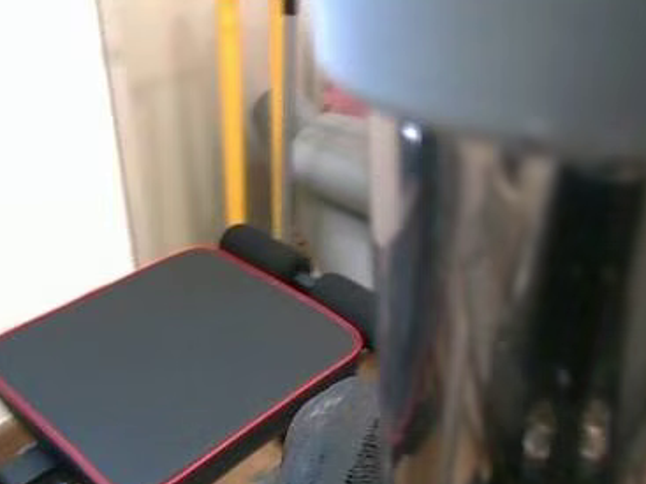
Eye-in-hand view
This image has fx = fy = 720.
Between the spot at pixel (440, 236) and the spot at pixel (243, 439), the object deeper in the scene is the spot at pixel (243, 439).
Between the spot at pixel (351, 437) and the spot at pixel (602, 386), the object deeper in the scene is the spot at pixel (351, 437).
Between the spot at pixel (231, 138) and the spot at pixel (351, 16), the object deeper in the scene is the spot at pixel (231, 138).
